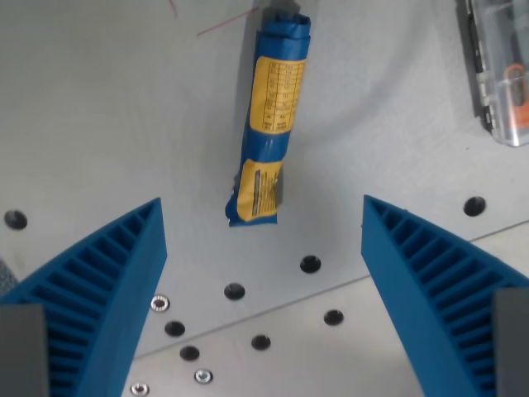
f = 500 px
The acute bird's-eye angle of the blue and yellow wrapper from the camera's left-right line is 82°.
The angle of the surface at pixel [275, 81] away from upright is 72°.
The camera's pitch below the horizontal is 65°.
